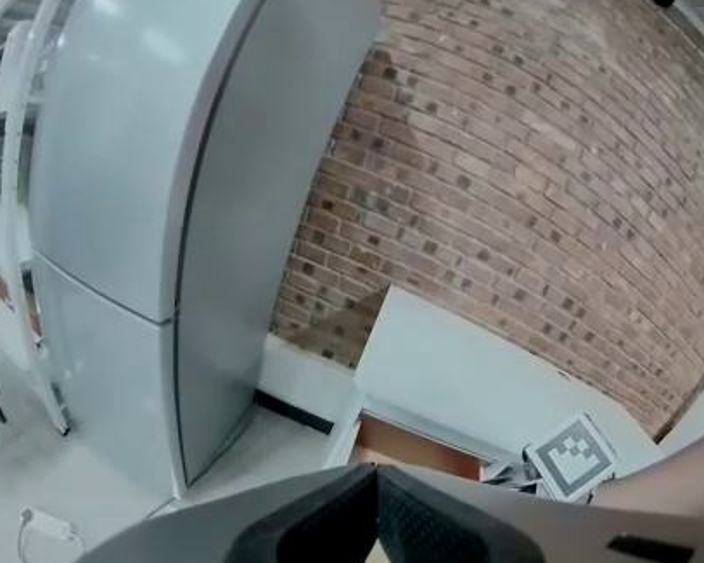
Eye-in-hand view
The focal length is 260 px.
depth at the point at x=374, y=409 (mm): 415
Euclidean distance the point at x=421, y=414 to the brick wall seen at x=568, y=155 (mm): 978
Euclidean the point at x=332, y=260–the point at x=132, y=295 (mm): 655
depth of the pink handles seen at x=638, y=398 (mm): Not in the image.
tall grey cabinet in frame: Yes.
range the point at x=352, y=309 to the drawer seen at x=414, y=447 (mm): 589
